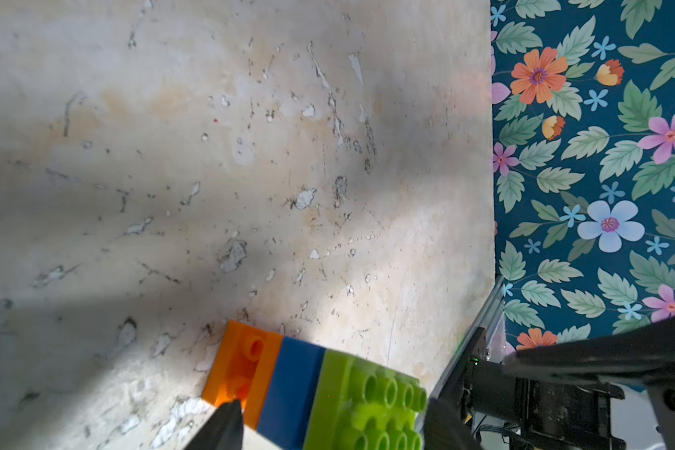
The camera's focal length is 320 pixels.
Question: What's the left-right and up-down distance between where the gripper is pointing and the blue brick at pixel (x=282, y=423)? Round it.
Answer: Left by 2 centimetres / down by 1 centimetre

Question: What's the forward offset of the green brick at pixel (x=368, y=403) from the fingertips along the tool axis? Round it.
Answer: Around 1 centimetre

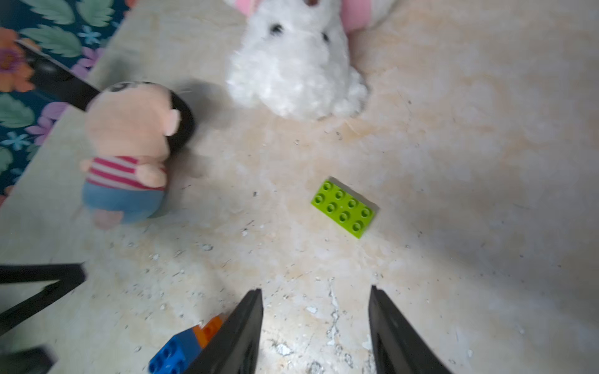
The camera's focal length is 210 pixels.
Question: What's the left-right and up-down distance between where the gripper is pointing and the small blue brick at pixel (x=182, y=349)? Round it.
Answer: Left by 11 centimetres / down by 11 centimetres

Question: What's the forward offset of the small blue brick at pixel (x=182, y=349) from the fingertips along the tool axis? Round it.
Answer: Around 4 centimetres

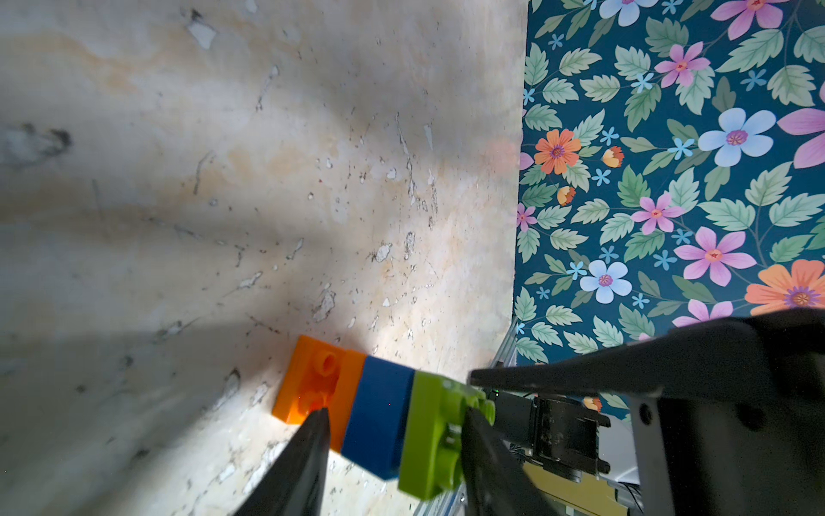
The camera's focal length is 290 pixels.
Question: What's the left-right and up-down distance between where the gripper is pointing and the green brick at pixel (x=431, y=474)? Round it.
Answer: Right by 1 centimetre / down by 0 centimetres

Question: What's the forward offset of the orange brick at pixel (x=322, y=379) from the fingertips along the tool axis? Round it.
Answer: Around 2 centimetres

